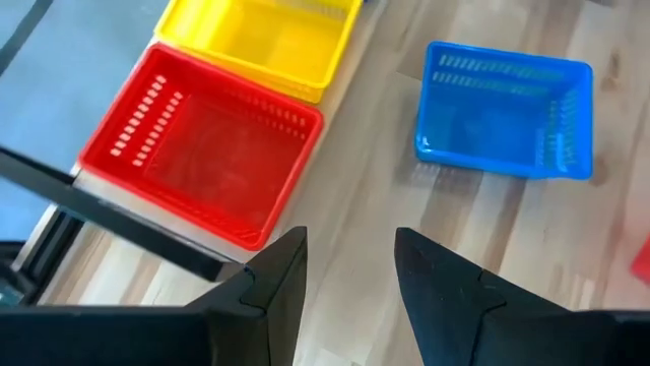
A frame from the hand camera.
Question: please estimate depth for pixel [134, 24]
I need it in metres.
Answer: approximately 1.32 metres

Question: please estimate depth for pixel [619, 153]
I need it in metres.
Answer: approximately 0.34 metres

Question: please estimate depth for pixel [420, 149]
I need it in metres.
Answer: approximately 0.30 metres

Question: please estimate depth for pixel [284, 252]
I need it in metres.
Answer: approximately 0.08 metres

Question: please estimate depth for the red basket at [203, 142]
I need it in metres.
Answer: approximately 0.31 metres

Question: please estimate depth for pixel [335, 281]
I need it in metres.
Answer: approximately 0.32 metres

